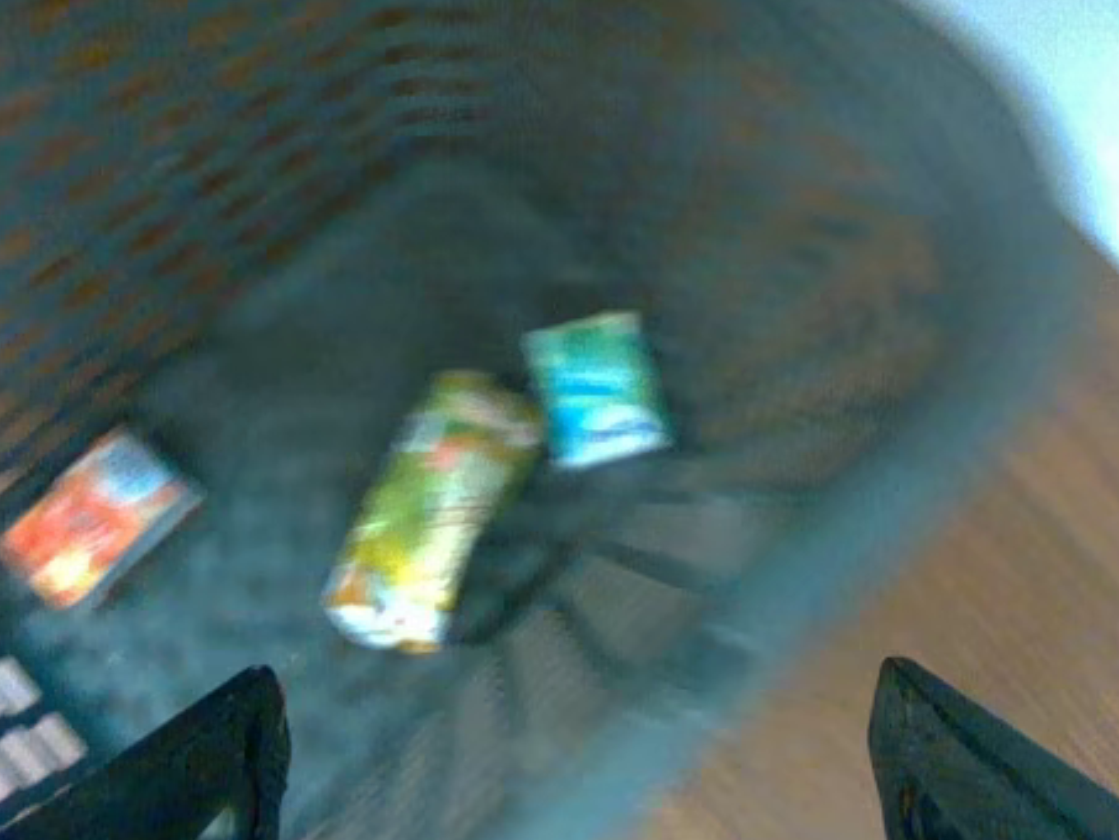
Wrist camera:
Please estimate the real-world length of the green packet located at [465, 450], taking its longest visible dimension.
Answer:
Approximately 13.7 cm
Distance between the grey basket located at [191, 201] and the green packet located at [465, 450] please
Answer:
Approximately 16.7 cm
